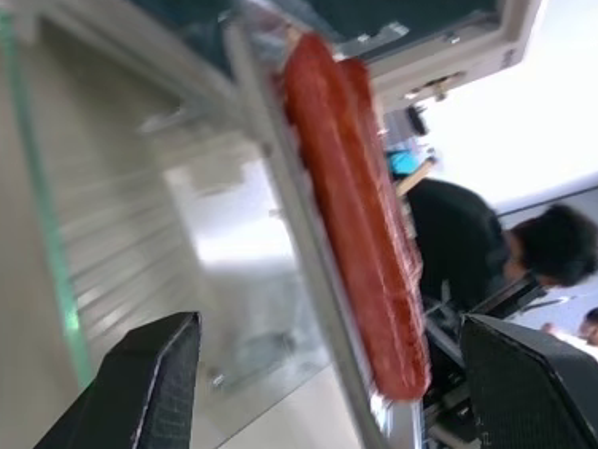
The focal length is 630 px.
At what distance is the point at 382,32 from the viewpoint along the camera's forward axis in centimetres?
38.4

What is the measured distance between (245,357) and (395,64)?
193 millimetres

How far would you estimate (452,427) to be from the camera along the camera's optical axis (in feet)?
0.997

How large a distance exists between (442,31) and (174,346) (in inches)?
13.57

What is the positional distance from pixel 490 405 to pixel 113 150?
0.203m

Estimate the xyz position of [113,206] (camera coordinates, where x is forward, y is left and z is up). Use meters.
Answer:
(0.245, 0.072, 0.007)

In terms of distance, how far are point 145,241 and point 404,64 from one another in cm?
19.8

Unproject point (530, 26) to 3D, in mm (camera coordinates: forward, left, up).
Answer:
(359, -127, 109)

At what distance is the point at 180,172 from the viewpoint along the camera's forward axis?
31.1cm

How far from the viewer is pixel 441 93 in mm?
401

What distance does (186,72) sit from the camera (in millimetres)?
309

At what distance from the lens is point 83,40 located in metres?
0.254

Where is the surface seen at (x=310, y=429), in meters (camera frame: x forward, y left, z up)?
(0.367, -0.007, -0.123)

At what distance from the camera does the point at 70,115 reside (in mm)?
234

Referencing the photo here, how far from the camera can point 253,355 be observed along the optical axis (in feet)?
1.071

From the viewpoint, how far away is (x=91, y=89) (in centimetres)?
25.4
